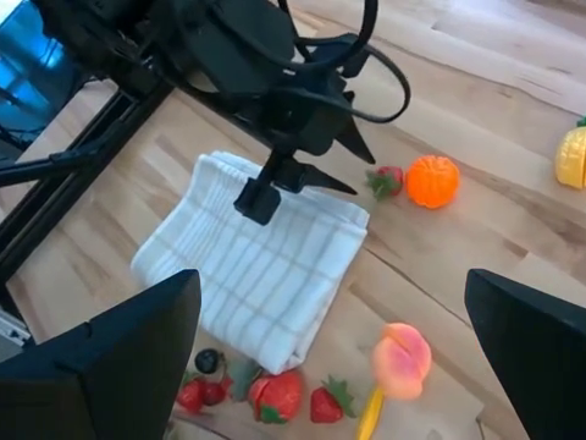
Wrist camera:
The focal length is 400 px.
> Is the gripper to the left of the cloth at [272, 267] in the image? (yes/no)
No
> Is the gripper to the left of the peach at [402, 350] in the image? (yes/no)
Yes
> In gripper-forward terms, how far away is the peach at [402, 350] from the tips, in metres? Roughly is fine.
Still 0.18m.
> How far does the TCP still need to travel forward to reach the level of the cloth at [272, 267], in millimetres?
About 272mm along the axis.
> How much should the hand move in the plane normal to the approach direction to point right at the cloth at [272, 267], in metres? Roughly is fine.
It's 0.05m to the left and 0.14m down.
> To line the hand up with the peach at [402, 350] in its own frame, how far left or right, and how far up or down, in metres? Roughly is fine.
Shift 0.07m to the right and 0.16m down.
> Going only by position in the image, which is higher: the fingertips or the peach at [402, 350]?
In the image, the fingertips appear higher than the peach at [402, 350].
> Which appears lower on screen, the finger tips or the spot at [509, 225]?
The finger tips are lower in the shot.
